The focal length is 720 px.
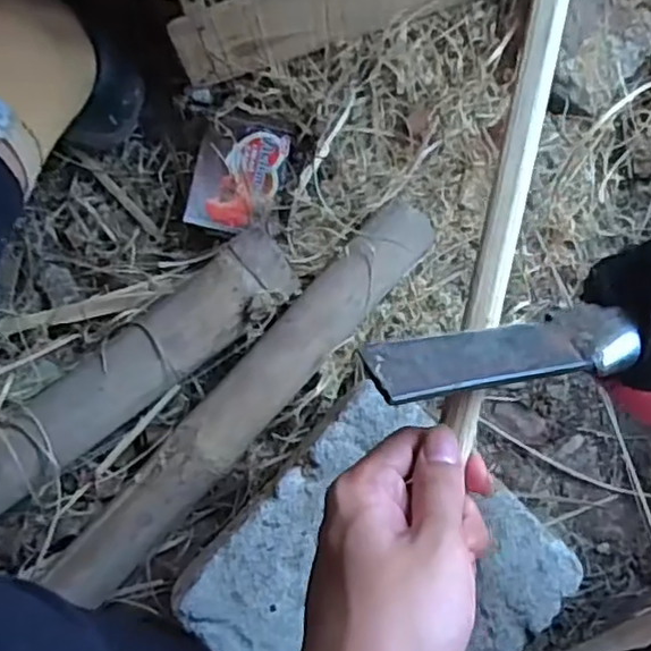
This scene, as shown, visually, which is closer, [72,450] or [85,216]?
[72,450]

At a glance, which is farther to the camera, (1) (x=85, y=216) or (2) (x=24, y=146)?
(1) (x=85, y=216)

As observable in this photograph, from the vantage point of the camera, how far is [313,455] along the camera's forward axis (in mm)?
439

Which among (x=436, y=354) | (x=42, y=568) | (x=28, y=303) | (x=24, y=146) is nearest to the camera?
(x=436, y=354)

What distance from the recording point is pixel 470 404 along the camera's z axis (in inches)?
11.78

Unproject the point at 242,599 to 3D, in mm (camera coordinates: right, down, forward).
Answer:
(-49, 163, 418)

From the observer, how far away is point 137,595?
53.8cm

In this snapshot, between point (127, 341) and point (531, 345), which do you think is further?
point (127, 341)

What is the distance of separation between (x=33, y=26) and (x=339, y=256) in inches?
9.24

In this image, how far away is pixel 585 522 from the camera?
537 mm

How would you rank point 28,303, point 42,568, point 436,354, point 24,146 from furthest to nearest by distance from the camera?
point 28,303 → point 42,568 → point 24,146 → point 436,354

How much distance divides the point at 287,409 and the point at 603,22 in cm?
38.0

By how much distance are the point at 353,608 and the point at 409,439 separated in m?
0.08

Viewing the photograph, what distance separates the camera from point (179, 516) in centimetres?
52.4

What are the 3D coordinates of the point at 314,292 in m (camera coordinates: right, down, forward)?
(-0.006, -0.023, 0.531)

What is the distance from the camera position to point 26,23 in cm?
48.1

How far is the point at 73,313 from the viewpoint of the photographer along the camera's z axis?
1.838 ft

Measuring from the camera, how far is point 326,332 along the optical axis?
518 mm

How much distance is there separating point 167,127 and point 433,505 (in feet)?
1.39

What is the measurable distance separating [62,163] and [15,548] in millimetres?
289

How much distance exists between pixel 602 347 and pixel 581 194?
29.0cm

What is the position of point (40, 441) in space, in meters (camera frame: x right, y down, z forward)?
(-0.193, 0.082, 0.509)

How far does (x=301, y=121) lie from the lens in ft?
1.82
